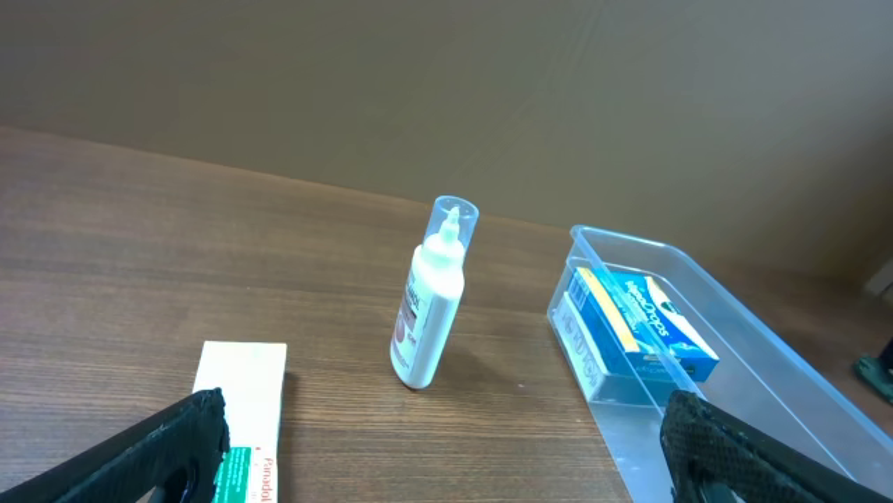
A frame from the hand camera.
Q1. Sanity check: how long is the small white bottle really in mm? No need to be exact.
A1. 140 mm

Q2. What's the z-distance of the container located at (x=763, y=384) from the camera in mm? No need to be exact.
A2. 348 mm

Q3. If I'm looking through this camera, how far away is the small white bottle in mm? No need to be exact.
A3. 288 mm

